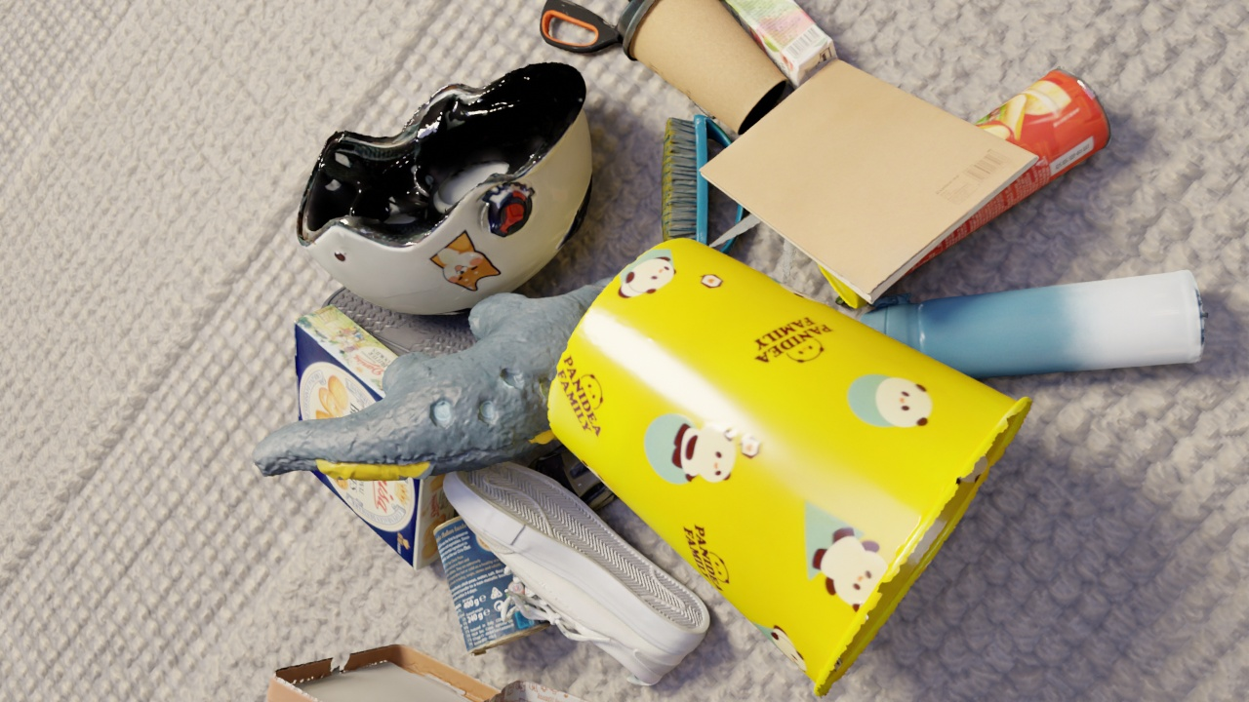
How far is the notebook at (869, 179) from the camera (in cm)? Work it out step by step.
Edges: (703, 174), (1036, 157)
Real span across the line of sight ≈ 24.8 cm
Apparent span = √((1036 - 703)² + (174 - 157)²) = 333 px
Focal length ≈ 900 px
Distance = focal length × real span / apparent span = 900 × 24.8 / 333 = 67.0 cm
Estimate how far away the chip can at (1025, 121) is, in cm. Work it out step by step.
Edges: (827, 279), (1096, 96)
Real span across the line of sight ≈ 24.1 cm
Apparent span = √((1096 - 827)² + (279 - 96)²) = 325 px
Distance = focal length × real span / apparent span = 900 × 24.1 / 325 = 66.7 cm
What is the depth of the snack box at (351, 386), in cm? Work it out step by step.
Edges: (319, 308), (418, 569)
Real span across the line of sight ≈ 25.2 cm
Apparent span = √((418 - 319)² + (569 - 308)²) = 279 px
Distance = focal length × real span / apparent span = 900 × 25.2 / 279 = 81.3 cm
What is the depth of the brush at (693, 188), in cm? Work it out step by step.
Edges: (700, 114), (688, 238)
Real span across the line of sight ≈ 10.7 cm
Apparent span = √((700 - 688)² + (238 - 114)²) = 125 px
Distance = focal length × real span / apparent span = 900 × 10.7 / 125 = 77.0 cm
